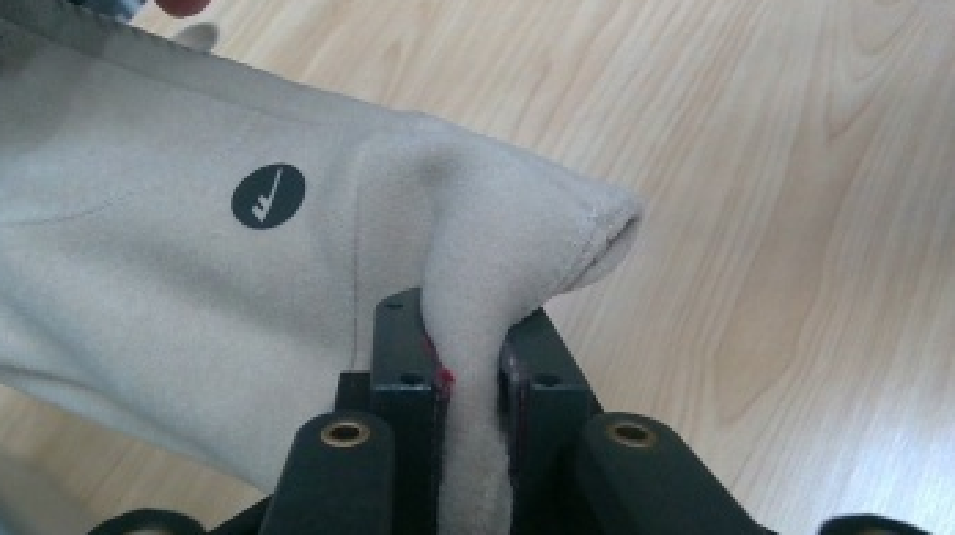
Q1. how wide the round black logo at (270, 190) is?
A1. 0.7 inches

